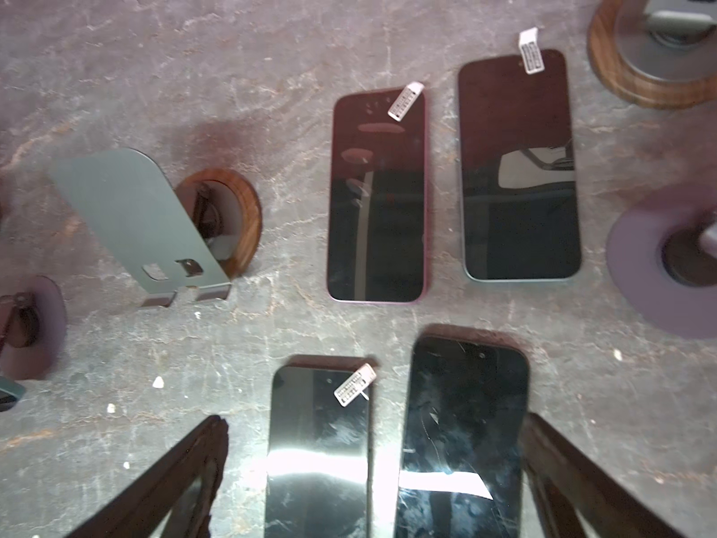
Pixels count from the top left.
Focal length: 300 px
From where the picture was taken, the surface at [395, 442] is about 205 mm away.
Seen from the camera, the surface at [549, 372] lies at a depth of 186 mm.
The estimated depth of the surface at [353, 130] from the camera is 224 mm.
